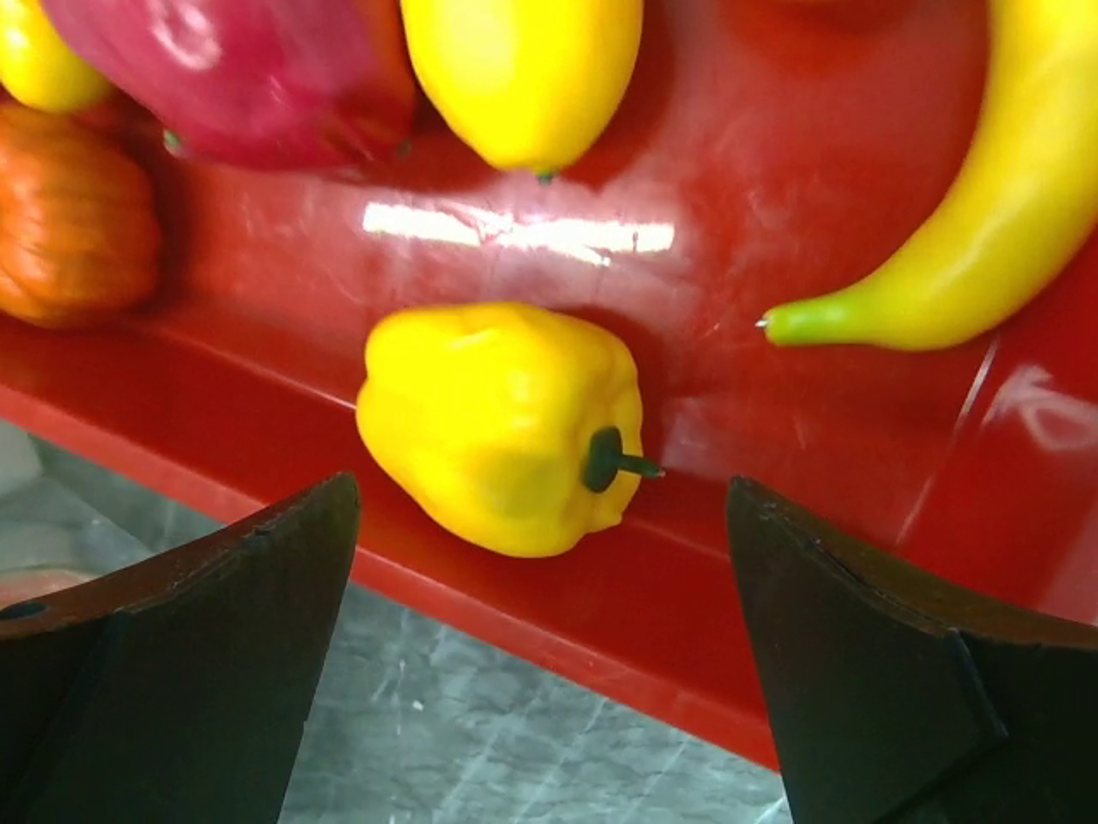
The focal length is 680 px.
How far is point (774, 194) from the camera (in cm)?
21.1
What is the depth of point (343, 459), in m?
0.236
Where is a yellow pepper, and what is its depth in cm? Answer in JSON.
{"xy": [501, 407], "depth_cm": 18.0}
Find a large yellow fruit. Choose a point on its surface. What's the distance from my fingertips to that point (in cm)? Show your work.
Where the fingertips would meet: pixel (538, 492), depth ≈ 14.9 cm
Large yellow fruit: pixel (524, 76), depth ≈ 17.2 cm
Forward = object depth - fingertip depth = 17.2 - 14.9 = 2.3 cm
Right of the fingertips ≈ -0.5 cm
Down from the fingertips ≈ -10.4 cm
Total distance = √(forward² + right² + down²) = √(2.3² + (-0.5)² + (-10.4)²) = 10.7 cm
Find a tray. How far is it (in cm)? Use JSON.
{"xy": [783, 141], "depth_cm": 20.7}
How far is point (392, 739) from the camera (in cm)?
30.7
